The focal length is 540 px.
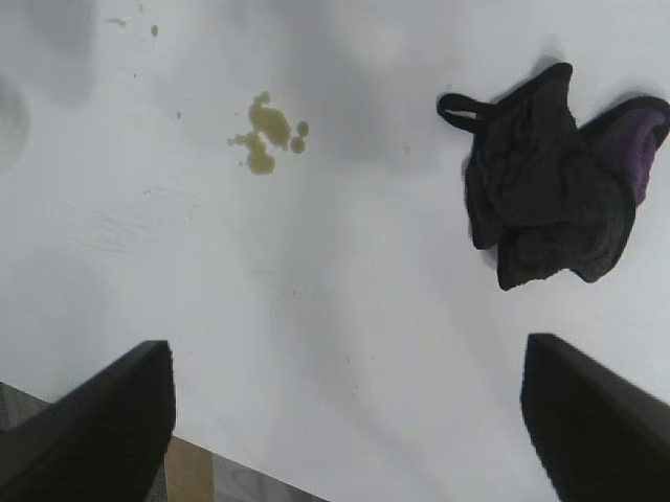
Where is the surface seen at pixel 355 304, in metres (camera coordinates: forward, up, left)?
(0.348, -0.043, -0.011)

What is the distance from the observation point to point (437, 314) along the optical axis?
0.33 meters

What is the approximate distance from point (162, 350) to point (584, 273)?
214 millimetres

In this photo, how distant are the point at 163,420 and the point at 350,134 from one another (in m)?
0.24

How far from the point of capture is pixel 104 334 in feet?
1.48

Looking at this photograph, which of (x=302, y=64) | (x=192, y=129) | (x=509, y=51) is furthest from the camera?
(x=192, y=129)

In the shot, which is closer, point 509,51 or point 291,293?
point 509,51

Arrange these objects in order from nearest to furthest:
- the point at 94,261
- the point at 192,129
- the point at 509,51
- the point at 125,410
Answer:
the point at 125,410 < the point at 509,51 < the point at 192,129 < the point at 94,261

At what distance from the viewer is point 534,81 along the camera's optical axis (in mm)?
268

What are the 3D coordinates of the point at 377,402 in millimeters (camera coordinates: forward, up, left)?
(357, -108, -26)

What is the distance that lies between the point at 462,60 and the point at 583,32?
58mm

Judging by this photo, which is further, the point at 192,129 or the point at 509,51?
the point at 192,129

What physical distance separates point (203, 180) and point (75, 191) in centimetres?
12.5

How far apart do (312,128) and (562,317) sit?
0.597 ft

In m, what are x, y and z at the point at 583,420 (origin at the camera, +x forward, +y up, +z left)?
(0.096, -0.032, -0.043)

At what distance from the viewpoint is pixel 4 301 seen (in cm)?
49.2

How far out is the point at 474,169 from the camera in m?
0.29

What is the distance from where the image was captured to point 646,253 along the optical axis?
273 millimetres

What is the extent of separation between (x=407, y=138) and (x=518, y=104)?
0.211ft

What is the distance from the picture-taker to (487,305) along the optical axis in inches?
12.29

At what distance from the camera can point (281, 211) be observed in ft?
1.17

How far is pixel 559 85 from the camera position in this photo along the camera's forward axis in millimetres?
256

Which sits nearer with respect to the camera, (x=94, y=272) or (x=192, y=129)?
(x=192, y=129)
